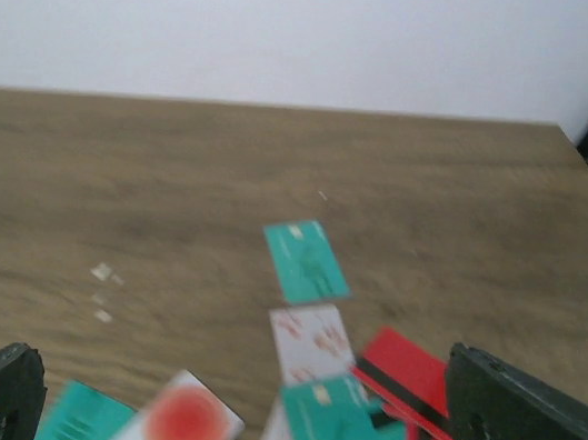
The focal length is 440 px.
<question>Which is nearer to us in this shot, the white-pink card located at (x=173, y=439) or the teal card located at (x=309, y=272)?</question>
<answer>white-pink card</answer>
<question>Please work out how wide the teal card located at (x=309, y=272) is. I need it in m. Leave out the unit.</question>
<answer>0.056</answer>
